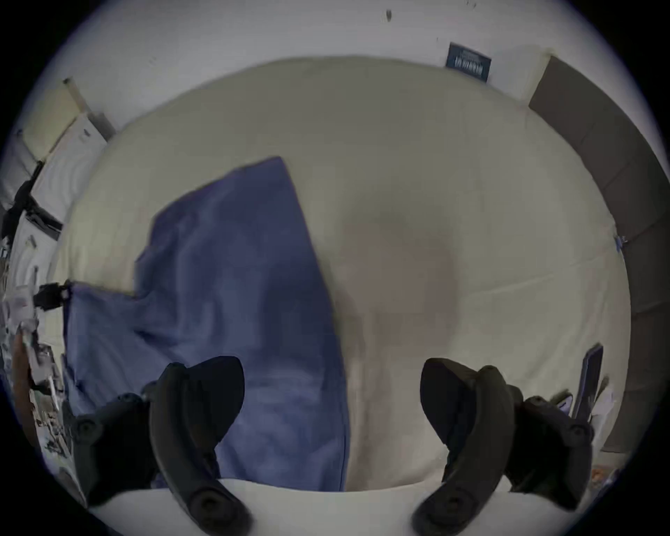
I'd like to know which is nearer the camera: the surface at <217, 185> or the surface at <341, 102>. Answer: The surface at <217, 185>.
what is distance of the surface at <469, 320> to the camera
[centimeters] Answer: About 13.0 cm.
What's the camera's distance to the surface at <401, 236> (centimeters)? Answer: About 15.2 cm.
